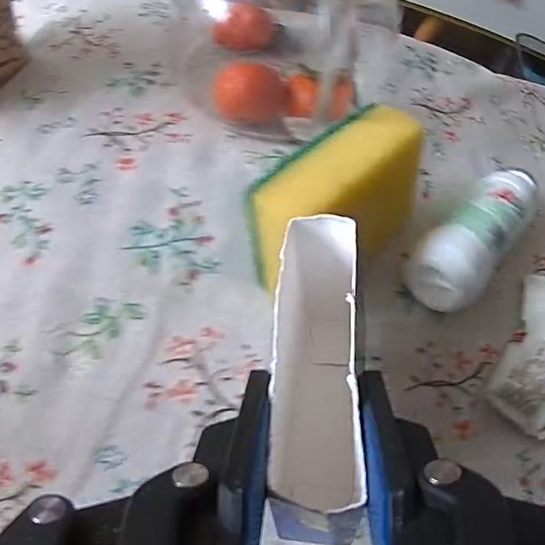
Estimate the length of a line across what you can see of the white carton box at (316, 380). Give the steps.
Actual size ≈ 2.0 cm
Edges: (271, 380), (356, 380)
Size in pixels = 356 - 271 = 85 px
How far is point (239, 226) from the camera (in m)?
0.224
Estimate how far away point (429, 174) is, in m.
0.272
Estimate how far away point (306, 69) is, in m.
0.208
